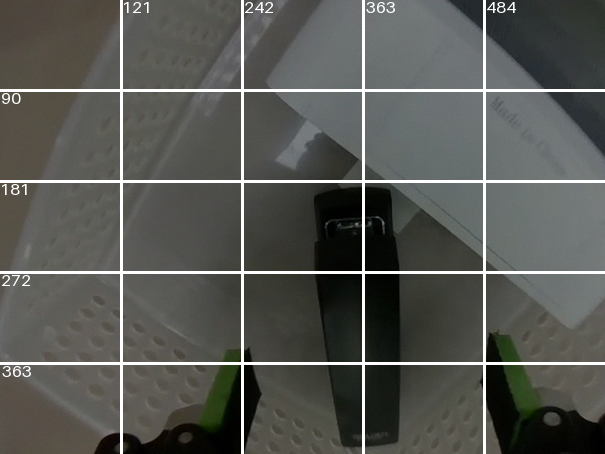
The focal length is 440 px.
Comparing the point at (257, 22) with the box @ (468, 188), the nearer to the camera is the box @ (468, 188).
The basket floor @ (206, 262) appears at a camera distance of 21 centimeters.
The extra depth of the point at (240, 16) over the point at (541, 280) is 4 centimeters.
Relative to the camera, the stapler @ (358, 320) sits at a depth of 16 centimeters.
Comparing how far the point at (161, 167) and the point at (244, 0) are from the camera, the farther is the point at (161, 167).
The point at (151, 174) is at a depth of 19 centimeters.
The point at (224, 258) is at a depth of 21 centimeters.
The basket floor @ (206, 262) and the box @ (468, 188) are 13 centimeters apart.
